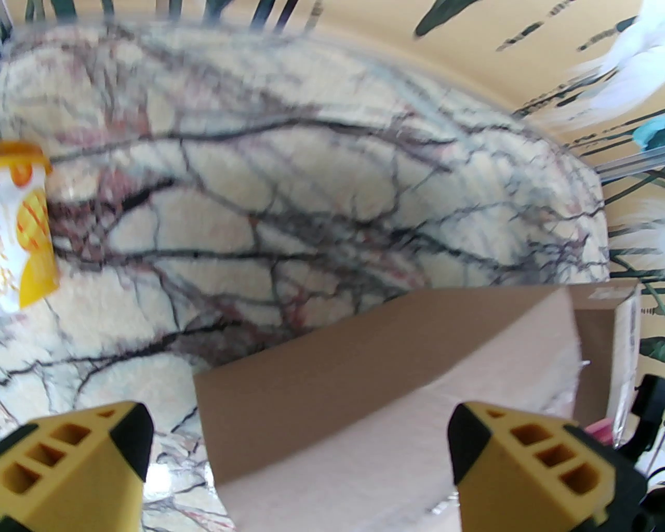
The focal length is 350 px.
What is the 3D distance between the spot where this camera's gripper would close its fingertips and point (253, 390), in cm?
11.2

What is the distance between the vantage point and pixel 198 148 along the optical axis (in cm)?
27.4

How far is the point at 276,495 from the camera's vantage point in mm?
107

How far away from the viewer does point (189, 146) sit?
0.271m

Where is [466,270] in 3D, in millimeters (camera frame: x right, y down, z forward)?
(186, 17, 360)

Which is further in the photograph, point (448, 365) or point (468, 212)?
point (468, 212)

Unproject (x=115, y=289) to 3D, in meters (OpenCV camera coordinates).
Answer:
(-0.146, 0.027, 0.242)

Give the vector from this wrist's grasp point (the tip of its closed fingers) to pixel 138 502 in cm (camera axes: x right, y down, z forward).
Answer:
(-4.3, 2.7, -2.0)

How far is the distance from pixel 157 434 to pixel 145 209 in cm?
18.6

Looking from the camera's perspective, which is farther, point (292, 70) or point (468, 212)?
point (468, 212)

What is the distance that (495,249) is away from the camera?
382 mm

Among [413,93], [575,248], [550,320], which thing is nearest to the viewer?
[550,320]

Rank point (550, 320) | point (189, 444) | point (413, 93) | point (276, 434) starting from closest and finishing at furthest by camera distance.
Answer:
point (276, 434)
point (550, 320)
point (189, 444)
point (413, 93)

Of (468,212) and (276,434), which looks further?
(468,212)

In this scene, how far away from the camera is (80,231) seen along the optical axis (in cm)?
23.5

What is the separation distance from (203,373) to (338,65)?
328mm

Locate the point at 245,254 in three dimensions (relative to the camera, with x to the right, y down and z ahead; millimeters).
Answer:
(-45, -1, 280)

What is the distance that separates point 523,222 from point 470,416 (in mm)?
435

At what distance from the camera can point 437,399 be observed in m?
0.137

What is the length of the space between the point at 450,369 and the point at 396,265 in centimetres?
18.9

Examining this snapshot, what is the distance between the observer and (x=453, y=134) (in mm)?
376

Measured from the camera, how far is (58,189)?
22.9cm

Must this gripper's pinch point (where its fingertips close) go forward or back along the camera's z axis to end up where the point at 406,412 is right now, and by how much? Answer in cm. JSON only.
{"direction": "forward", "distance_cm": 4.0}

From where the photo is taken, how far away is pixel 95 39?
0.800ft

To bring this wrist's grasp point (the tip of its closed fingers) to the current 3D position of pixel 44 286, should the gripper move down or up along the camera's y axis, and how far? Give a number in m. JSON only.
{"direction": "up", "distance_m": 0.024}

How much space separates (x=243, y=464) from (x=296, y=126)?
27.7cm
